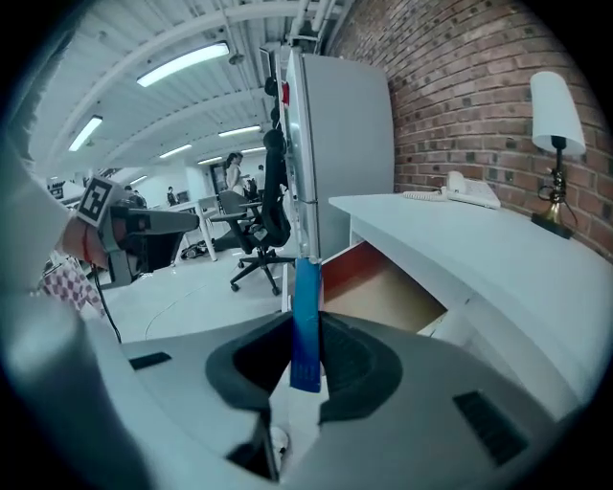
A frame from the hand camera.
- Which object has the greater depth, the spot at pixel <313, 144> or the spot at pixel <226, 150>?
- The spot at pixel <226, 150>
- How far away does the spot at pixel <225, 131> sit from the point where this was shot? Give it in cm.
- 302.7 cm
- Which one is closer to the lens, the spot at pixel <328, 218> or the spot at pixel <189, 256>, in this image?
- The spot at pixel <328, 218>
